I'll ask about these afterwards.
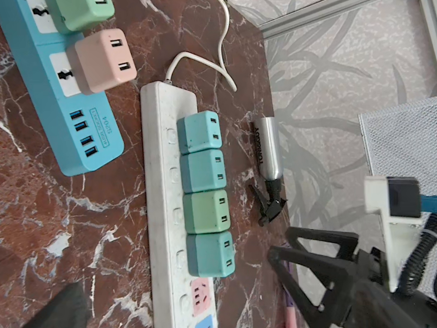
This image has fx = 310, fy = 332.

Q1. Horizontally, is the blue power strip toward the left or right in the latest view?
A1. left

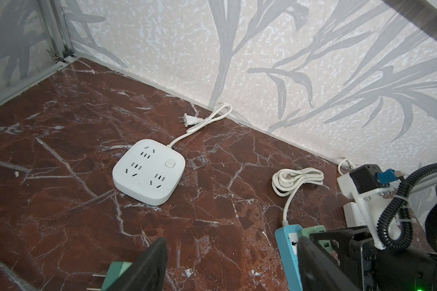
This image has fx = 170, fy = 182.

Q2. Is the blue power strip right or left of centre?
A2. right

